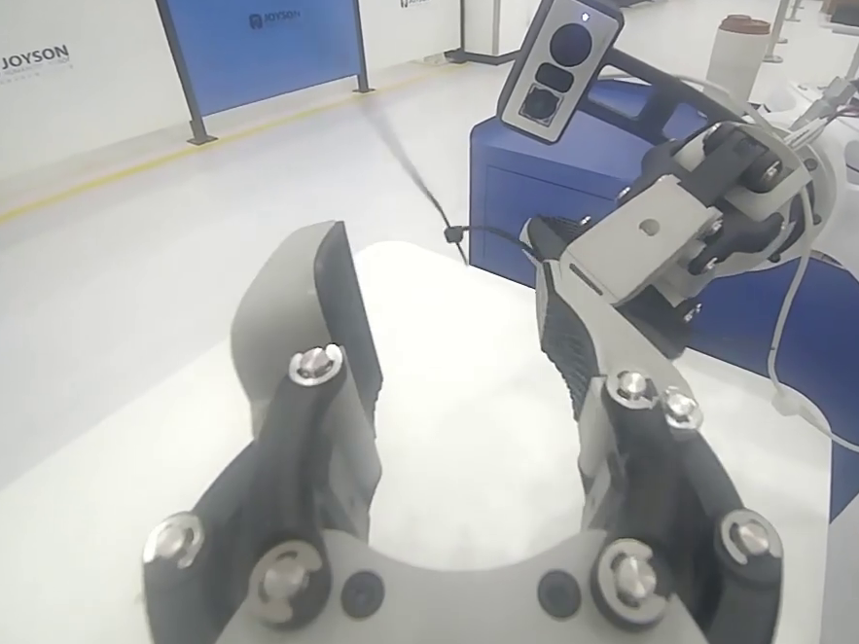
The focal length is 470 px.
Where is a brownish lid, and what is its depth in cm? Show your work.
Location: (745, 25)
Edge pixels: (721, 22), (770, 26)
Size in the image = √((770 − 721)² + (26 − 22)²) = 49 px
Actual size ≈ 7.1 cm
Depth = focal length × actual size / size in the image = 470 × 7.1 / 49 = 68.1 cm
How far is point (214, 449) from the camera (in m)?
0.412
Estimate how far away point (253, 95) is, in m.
3.065
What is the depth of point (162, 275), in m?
1.771
